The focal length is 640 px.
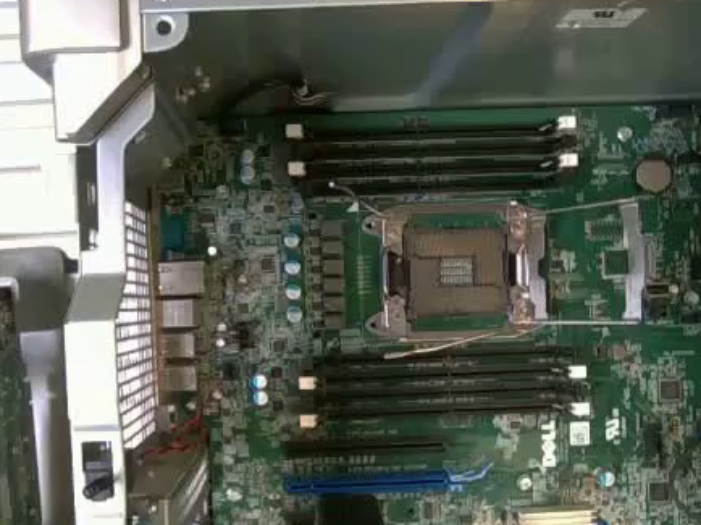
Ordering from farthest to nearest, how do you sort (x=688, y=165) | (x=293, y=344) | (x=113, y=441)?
(x=688, y=165)
(x=293, y=344)
(x=113, y=441)

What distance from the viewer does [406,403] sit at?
0.355m

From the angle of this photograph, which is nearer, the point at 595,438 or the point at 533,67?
the point at 533,67

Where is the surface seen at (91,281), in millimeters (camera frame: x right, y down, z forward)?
(-90, 7, 213)

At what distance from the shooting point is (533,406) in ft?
1.176

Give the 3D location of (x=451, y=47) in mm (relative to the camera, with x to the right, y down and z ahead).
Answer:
(43, -92, 286)

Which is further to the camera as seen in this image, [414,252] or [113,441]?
[414,252]

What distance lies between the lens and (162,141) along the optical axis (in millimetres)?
259

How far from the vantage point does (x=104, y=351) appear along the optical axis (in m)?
0.200

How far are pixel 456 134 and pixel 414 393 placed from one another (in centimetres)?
14.6

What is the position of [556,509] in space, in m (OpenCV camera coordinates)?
(0.116, 0.140, 0.356)

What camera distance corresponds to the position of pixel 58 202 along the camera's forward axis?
370 millimetres

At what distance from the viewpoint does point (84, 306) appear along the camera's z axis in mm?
205

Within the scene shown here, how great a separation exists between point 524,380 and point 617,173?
0.418 ft

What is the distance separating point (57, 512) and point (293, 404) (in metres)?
0.154

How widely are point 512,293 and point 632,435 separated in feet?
0.348

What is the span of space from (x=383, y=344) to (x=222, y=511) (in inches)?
5.17

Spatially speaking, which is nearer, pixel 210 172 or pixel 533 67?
pixel 533 67

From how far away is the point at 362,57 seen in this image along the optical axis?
290 millimetres

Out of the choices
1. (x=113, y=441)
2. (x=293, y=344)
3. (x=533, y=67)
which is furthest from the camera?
(x=293, y=344)

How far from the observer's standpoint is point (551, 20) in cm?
26.1

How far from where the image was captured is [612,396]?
0.364 meters

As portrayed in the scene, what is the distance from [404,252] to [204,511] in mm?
178
